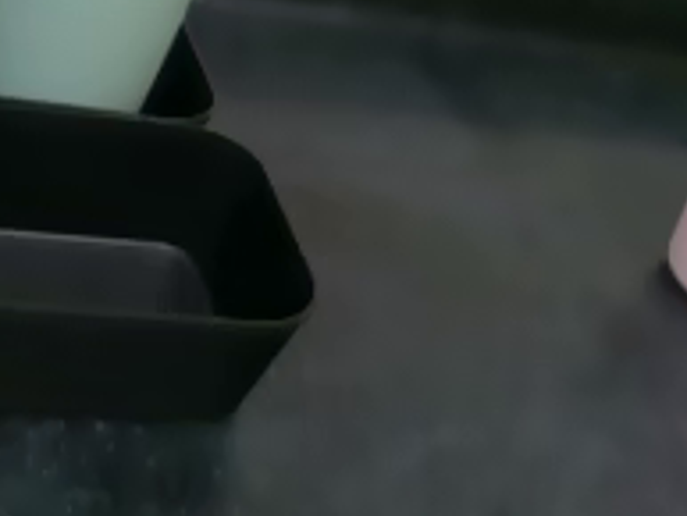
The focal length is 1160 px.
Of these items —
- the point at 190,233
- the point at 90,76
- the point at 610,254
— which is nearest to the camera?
the point at 90,76

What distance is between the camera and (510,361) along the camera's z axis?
393 mm

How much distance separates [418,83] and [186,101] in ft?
0.58

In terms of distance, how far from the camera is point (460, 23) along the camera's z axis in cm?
58.5

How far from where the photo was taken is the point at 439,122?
511 mm

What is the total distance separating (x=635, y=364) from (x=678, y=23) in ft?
0.92

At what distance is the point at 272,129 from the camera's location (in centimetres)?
45.7

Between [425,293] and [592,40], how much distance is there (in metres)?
0.27

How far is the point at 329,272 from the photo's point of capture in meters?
0.40

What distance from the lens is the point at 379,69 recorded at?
0.53 m

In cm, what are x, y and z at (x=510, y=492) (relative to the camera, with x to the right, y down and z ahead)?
(4.4, 6.4, 34.4)

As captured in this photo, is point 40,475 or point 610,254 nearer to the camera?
point 40,475

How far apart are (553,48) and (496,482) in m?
0.32

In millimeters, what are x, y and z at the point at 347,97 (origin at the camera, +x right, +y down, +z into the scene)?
(0, -68, 498)

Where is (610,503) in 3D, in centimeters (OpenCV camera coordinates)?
(7.3, 6.8, 35.7)

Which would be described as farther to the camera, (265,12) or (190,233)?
(265,12)

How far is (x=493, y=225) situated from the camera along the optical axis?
0.46 meters

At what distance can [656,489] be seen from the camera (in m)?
0.37

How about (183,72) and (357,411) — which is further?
(183,72)

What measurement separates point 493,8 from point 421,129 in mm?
118

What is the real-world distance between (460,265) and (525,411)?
69 mm

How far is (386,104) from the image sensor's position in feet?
1.66

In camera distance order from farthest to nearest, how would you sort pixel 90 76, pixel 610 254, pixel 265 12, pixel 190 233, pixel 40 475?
1. pixel 265 12
2. pixel 610 254
3. pixel 190 233
4. pixel 90 76
5. pixel 40 475
